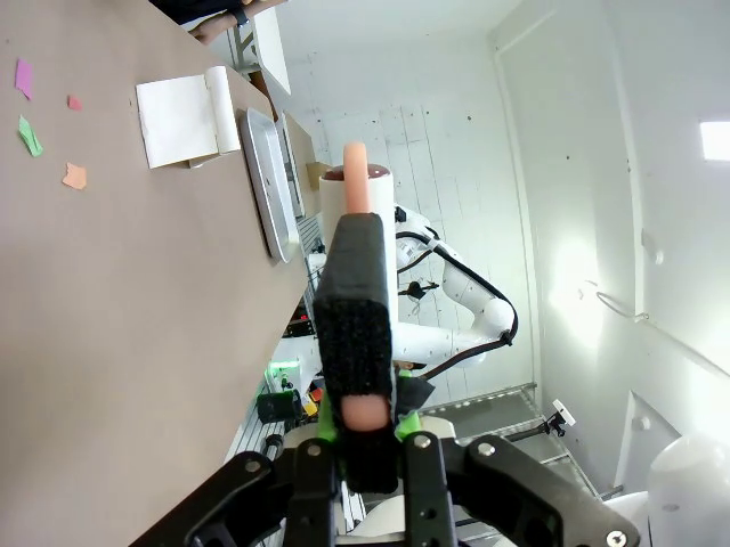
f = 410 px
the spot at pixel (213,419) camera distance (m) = 0.46
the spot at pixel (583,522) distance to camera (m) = 0.08
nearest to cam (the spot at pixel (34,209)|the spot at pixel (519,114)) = spot at pixel (34,209)
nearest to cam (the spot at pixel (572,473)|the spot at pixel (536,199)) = spot at pixel (572,473)
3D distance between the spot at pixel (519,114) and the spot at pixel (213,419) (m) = 4.31
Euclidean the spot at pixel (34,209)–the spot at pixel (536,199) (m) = 4.29
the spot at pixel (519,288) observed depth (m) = 4.43
